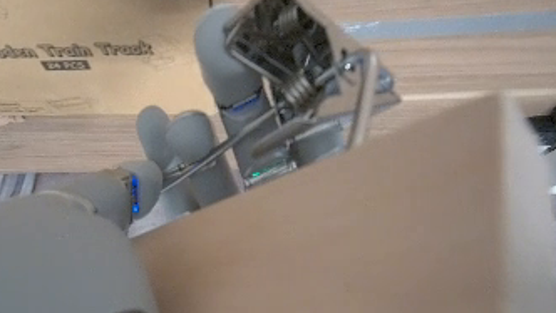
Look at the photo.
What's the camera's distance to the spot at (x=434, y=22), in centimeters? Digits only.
34.5
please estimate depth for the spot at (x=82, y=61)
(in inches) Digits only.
9.1
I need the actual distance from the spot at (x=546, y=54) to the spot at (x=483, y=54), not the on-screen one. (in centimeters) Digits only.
5.7
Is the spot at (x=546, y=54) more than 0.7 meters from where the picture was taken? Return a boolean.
false
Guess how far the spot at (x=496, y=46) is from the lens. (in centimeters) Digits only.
38.1
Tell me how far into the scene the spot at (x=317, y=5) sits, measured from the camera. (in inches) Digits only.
12.3
